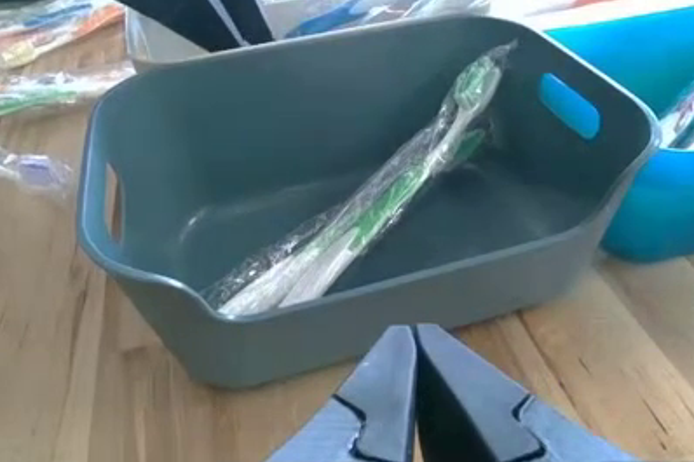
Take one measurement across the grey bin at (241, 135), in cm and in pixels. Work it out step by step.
Physical size ≈ 19.5 cm
Edge pixels: (88, 252), (656, 125)
Apparent size = √((656 − 88)² + (252 − 125)²) = 582 px
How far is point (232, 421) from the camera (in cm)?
21.0
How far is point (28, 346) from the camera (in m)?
0.242
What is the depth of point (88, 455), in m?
0.202
